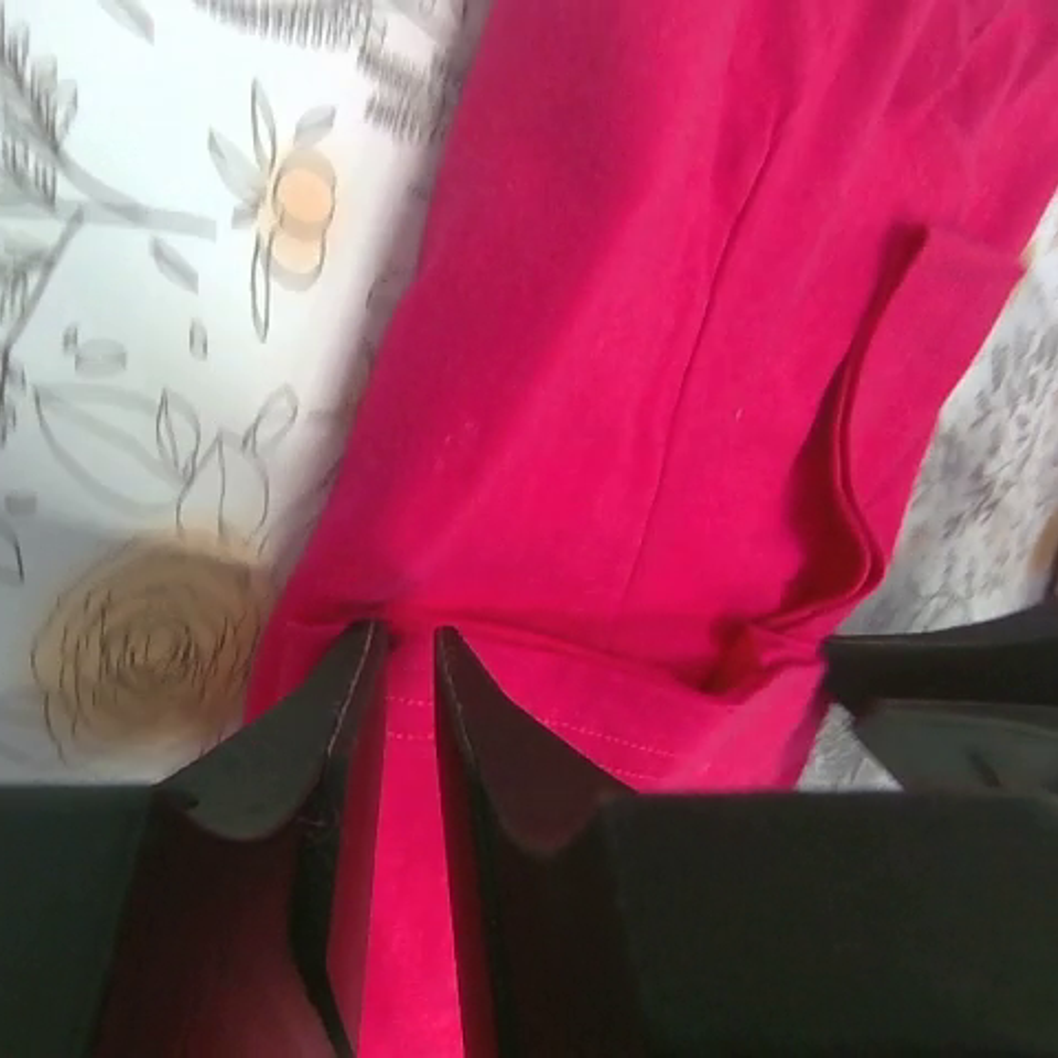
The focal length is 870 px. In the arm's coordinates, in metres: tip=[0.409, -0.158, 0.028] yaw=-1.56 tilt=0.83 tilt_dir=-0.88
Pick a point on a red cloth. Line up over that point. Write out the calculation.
Red cloth: pixel (728, 230)
Spot straight below the gripper: (384, 631)
Error right in the picture ≈ 0.086 m
Error up in the picture ≈ 0.065 m
Picture right, in the arm's axes = (cos(yaw), sin(yaw)) = (cos(-1.56), sin(-1.56)) = (0.011, -1.000)
Picture up, in the arm's axes = (-sin(yaw), cos(yaw)) = (1.000, 0.011)
Move = error right * picture right + error up * picture up = 0.086 * (0.011, -1.000) + 0.065 * (1.000, 0.011) = (0.066, -0.085) m
Goal = tip + move = (0.409, -0.158) + (0.066, -0.085) = (0.475, -0.243) m
Length of the move = sqrt(0.066^2 + (-0.085)^2) = 0.108 m
Lined up before the move (within 0.02 m)? 0.108 >= 0.02, so no
